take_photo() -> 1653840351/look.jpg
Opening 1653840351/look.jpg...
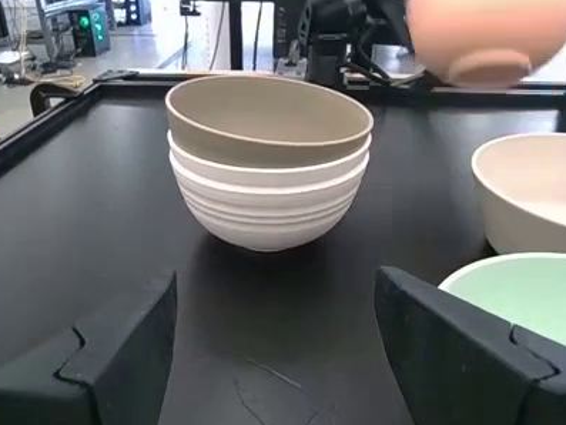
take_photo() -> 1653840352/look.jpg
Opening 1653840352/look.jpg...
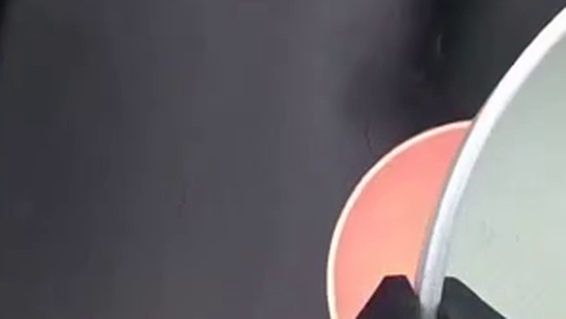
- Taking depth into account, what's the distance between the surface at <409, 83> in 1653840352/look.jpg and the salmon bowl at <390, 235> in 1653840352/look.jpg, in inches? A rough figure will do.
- ~8 inches
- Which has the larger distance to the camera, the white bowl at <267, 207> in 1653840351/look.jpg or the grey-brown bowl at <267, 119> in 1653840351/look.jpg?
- The grey-brown bowl
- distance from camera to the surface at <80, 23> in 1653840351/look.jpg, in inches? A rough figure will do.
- ~190 inches
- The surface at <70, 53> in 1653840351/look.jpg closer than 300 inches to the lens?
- Yes
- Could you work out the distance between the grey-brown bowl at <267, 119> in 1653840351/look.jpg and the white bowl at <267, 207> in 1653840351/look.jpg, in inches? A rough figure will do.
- ~5 inches
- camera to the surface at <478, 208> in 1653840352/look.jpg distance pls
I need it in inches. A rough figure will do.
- ~4 inches
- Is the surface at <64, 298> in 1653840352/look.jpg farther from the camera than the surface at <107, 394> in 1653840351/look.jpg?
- Yes
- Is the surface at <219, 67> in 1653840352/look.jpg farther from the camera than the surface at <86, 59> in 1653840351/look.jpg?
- No
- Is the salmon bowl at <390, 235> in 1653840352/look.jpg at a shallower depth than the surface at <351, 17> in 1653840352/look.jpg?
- Yes
